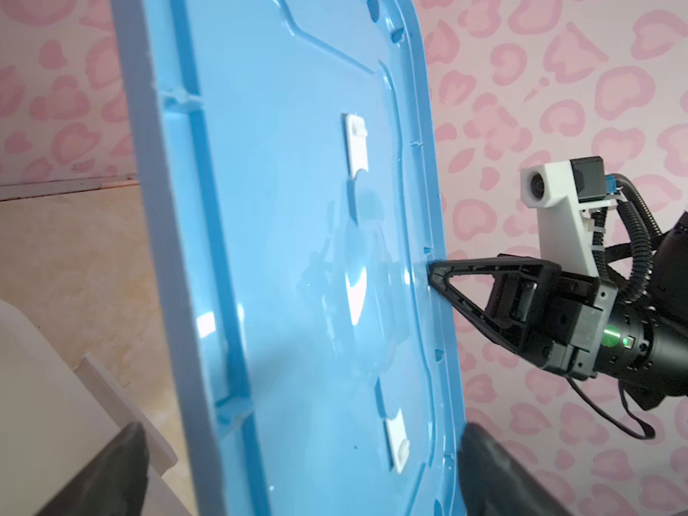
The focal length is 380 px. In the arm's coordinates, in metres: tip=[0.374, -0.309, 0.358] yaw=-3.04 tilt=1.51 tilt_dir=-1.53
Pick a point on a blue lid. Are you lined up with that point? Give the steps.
Blue lid: at (267, 23)
Going straight down, the gripper lands at: (247, 483)
Offset right in the image ≈ -0.059 m (as if seen from straight overhead; perspective puts the point's pixel right of the landing spot)
Offset up in the image ≈ 0.090 m
Image right, in the arm's axes = (cos(yaw), sin(yaw)) = (cos(-3.04), sin(-3.04)) = (-0.995, -0.101)
Image up, in the arm's axes = (-sin(yaw), cos(yaw)) = (0.101, -0.995)
Move = offset right × image right + offset up × image up = -0.059 × (-0.995, -0.101) + 0.090 × (0.101, -0.995) = (0.068, -0.084) m
Goal = tip + move = (0.374, -0.309) + (0.068, -0.084) = (0.442, -0.393) m
Length of the move = √(0.068² + (-0.084)²) = 0.108 m
Lined up (within 0.02 m)? 0.108 ≥ 0.02, so no
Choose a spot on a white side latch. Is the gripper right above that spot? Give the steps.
White side latch: at (353, 123)
Going straight down, the gripper lands at: (247, 483)
Offset right in the image ≈ -0.001 m
Offset up in the image ≈ 0.130 m
Image right, in the arm's axes = (cos(yaw), sin(yaw)) = (cos(-3.04), sin(-3.04)) = (-0.995, -0.101)
Image up, in the arm's axes = (-sin(yaw), cos(yaw)) = (0.101, -0.995)
Move = offset right × image right + offset up × image up = -0.001 × (-0.995, -0.101) + 0.130 × (0.101, -0.995) = (0.014, -0.129) m
Goal = tip + move = (0.374, -0.309) + (0.014, -0.129) = (0.388, -0.438) m
Length of the move = √(0.014² + (-0.129)²) = 0.130 m
Lined up (within 0.02 m)? 0.130 ≥ 0.02, so no
